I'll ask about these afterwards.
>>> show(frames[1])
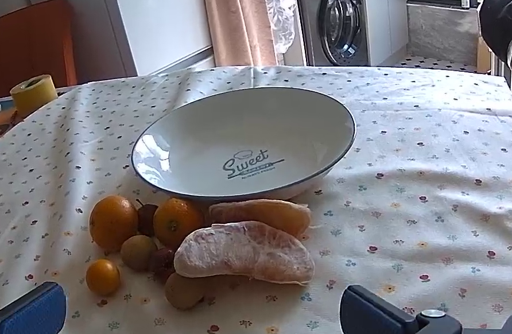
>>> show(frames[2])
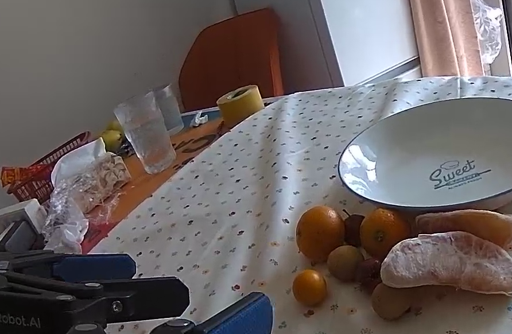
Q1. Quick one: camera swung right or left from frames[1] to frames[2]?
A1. left

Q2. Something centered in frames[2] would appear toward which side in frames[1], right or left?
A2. left

